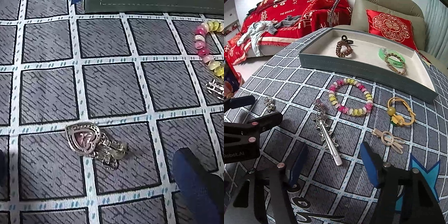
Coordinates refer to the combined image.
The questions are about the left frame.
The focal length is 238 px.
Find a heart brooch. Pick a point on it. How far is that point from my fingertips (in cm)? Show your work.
Where the fingertips would meet: at (87, 146), depth ≈ 13.1 cm
Heart brooch: at (91, 143), depth ≈ 12.3 cm
Forward = object depth - fingertip depth = 12.3 - 13.1 = -0.8 cm
Right of the fingertips ≈ 0.2 cm
Down from the fingertips ≈ -0.4 cm
Total distance = sqrt(forward^2 + right^2 + down^2) = sqrt((-0.8)^2 + 0.2^2 + (-0.4)^2) = 0.9 cm
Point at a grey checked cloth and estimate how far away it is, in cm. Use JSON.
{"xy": [47, 72], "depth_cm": 14.8}
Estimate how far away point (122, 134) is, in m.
0.128
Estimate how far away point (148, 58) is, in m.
0.159
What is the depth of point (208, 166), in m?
0.120
